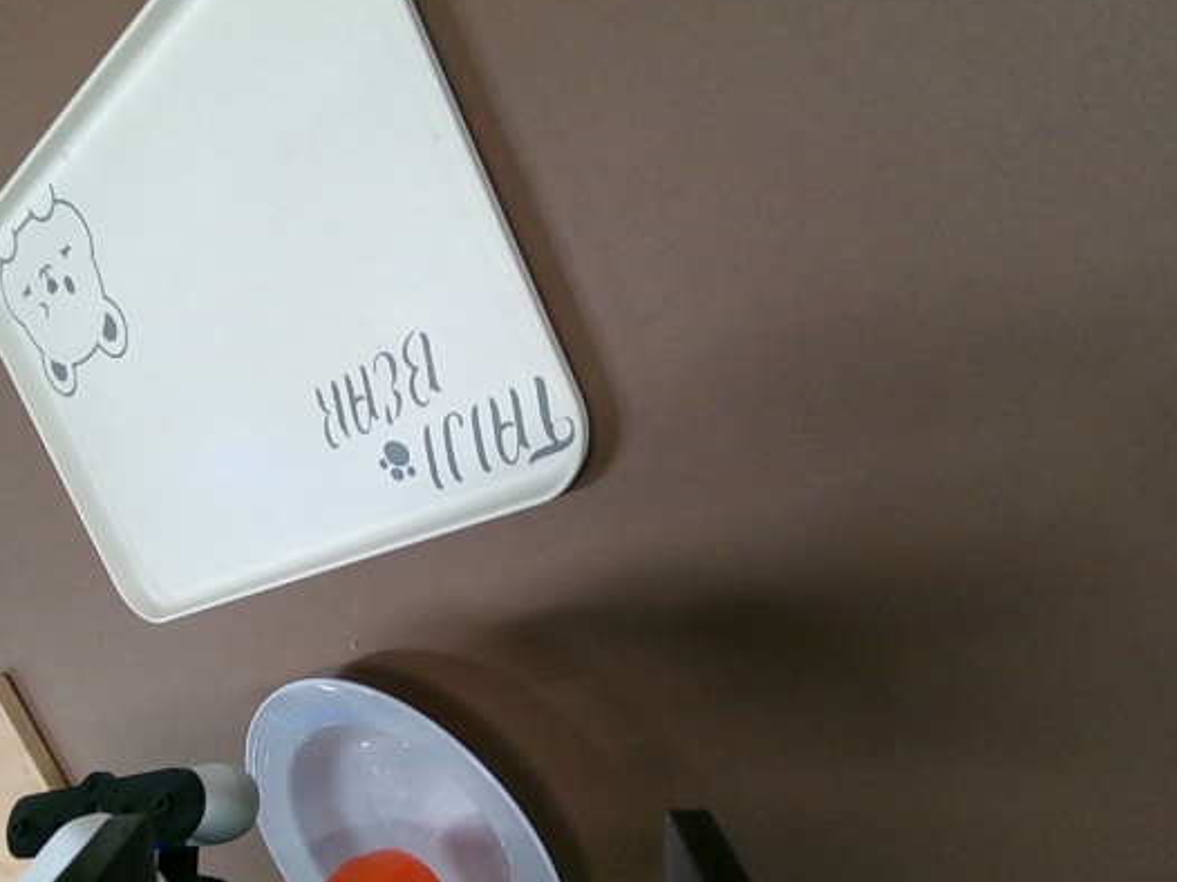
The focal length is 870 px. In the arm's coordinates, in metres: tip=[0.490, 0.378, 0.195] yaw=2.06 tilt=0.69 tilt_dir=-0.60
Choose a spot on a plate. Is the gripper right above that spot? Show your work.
Plate: pixel (511, 876)
Where the gripper would land: (756, 492)
Offset right in the picture ≈ -0.090 m
Offset up in the picture ≈ -0.222 m
Picture right, in the arm's axes = (cos(yaw), sin(yaw)) = (cos(2.06), sin(2.06)) = (-0.470, 0.883)
Picture up, in the arm's axes = (-sin(yaw), cos(yaw)) = (-0.883, -0.470)
Move = offset right * picture right + offset up * picture up = -0.090 * (-0.470, 0.883) + (-0.222) * (-0.883, -0.470) = (0.238, 0.025) m
New position = tip + move = (0.490, 0.378) + (0.238, 0.025) = (0.728, 0.403) m
Distance to move = sqrt(0.238^2 + 0.025^2) = 0.239 m
Lined up (within 0.02 m)? 0.239 >= 0.02, so no
